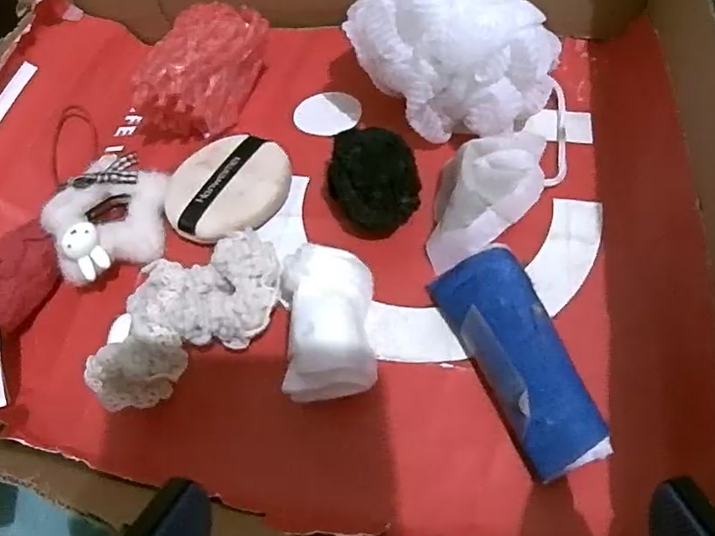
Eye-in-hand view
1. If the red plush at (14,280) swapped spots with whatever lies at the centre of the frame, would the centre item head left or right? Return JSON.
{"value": "left"}
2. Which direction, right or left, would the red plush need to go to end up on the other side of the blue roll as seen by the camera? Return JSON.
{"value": "right"}
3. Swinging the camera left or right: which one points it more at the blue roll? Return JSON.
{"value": "right"}
